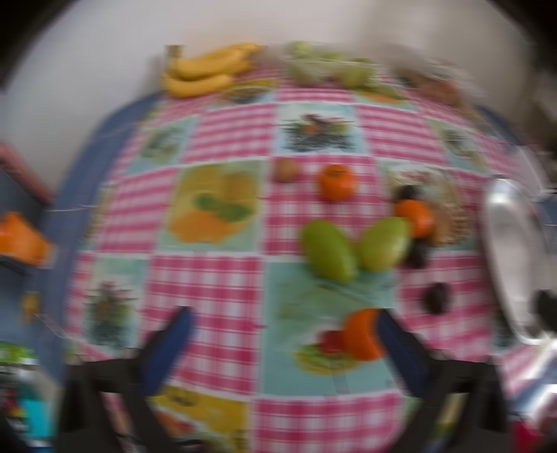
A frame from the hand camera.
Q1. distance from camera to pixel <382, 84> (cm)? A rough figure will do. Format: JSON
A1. {"result_cm": 31}

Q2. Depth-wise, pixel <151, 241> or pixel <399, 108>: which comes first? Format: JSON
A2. {"result": "pixel <151, 241>"}

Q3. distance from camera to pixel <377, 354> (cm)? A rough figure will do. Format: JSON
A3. {"result_cm": 13}

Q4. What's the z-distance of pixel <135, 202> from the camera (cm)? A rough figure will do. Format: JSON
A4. {"result_cm": 24}

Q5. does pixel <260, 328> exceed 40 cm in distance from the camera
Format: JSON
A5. {"result": false}

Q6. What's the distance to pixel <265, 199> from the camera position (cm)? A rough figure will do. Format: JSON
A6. {"result_cm": 22}

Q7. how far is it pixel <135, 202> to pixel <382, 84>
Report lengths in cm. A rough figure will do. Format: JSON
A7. {"result_cm": 50}

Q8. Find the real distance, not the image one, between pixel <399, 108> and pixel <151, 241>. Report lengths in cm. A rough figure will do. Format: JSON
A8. {"result_cm": 42}

